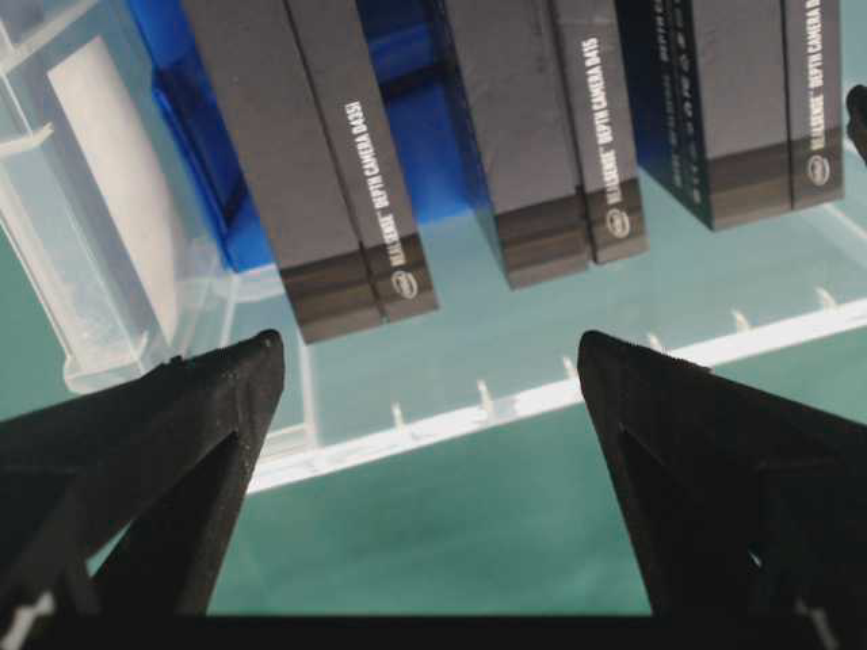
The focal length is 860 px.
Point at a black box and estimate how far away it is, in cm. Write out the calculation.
Pixel: (598, 91)
Endpoints: (576, 131), (629, 123)
Size in the image = √((629 − 576)² + (131 − 123)²) = 54 px
Real size ≈ 1.9 cm
Distance from the camera = focal length × real size / size in the image = 860 × 1.9 / 54 = 30.3 cm
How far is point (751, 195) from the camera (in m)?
0.316
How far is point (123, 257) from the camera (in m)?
0.271
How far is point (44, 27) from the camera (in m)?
0.256
